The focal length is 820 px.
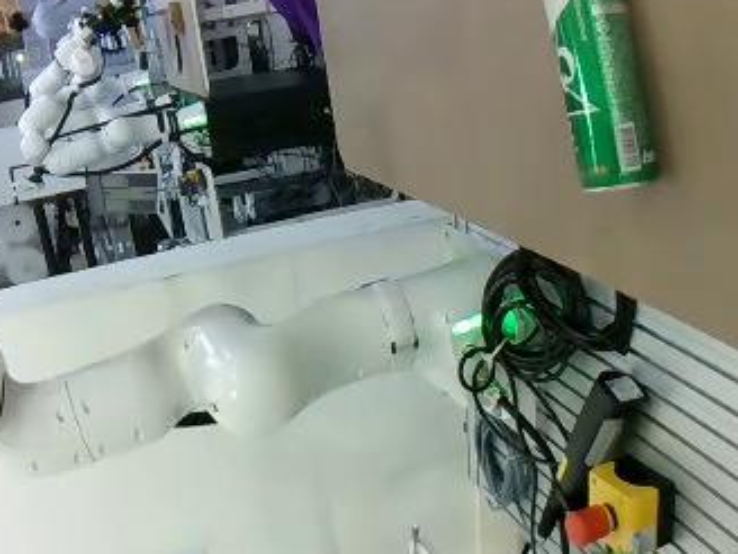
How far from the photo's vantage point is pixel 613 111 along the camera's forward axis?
0.475 m

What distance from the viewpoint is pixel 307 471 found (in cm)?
125.5

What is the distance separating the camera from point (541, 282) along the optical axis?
857 millimetres

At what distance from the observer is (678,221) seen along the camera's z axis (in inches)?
20.09

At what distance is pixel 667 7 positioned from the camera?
473 millimetres

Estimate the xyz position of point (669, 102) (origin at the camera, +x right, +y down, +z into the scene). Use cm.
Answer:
(19.1, -11.1, 49.0)

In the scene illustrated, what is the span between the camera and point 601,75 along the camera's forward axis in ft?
1.546

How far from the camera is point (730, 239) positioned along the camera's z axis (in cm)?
46.6

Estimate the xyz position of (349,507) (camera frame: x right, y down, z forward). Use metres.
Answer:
(-0.027, 0.371, 1.289)

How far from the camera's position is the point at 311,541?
4.213ft

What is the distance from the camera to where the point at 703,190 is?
1.590 ft
